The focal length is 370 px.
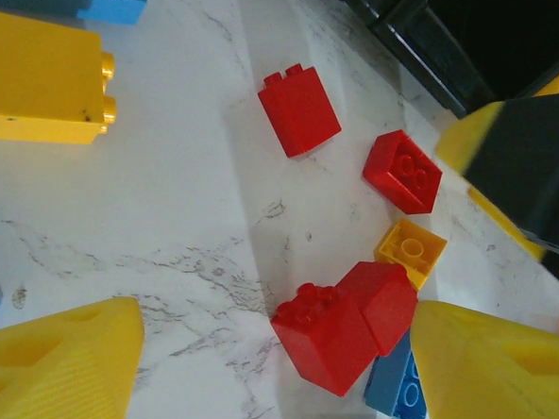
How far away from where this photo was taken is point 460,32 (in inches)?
11.86

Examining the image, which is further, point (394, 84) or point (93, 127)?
point (394, 84)

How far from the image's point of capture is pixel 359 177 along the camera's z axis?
233mm

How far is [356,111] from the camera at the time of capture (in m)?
0.236

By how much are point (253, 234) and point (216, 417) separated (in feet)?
0.284

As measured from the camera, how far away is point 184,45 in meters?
0.172

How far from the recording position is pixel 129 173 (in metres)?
0.155

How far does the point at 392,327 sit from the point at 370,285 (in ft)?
0.080

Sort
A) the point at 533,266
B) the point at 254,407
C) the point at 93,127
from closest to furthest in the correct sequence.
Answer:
the point at 93,127 → the point at 254,407 → the point at 533,266

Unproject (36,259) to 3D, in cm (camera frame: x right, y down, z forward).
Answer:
(-9.0, 1.8, 13.4)

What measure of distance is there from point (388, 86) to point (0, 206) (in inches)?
9.15

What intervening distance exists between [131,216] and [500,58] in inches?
10.79

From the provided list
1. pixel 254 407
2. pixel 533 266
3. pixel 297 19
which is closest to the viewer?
pixel 254 407

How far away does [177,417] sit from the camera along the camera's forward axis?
0.525ft

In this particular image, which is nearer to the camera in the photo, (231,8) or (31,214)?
(31,214)

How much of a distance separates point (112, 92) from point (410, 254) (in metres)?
0.189

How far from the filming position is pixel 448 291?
280 mm

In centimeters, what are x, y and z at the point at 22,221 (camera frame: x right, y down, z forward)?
(-9.4, 0.4, 13.2)

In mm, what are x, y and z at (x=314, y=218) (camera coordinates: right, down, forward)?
(20, 5, 211)

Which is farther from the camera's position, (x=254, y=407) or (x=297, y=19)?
(x=297, y=19)

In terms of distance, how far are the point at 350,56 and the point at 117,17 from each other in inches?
5.70

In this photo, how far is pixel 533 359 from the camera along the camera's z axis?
0.071 meters

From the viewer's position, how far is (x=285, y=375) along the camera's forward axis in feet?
0.634
